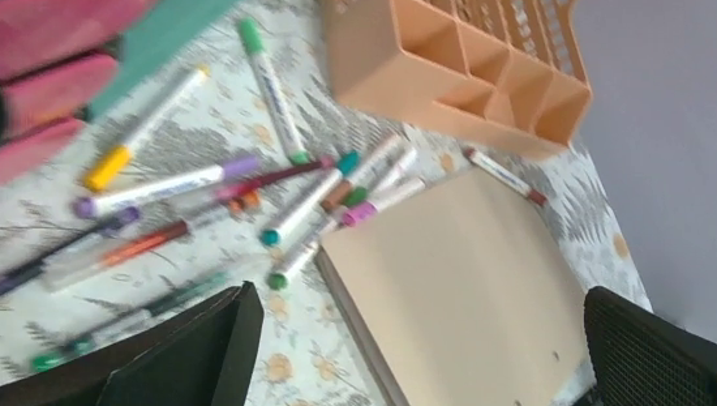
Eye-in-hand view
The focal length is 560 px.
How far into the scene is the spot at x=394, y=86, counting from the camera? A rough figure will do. It's 49 centimetres away.
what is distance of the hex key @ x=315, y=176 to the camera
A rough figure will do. I can't tell, because I don't see any hex key.
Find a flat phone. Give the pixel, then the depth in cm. This image doesn't seem to have a flat phone in it.
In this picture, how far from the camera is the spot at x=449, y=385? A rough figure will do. It's roughly 44 centimetres from the lens.
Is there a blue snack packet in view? No
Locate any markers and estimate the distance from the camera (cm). x=291, y=208, 43 centimetres
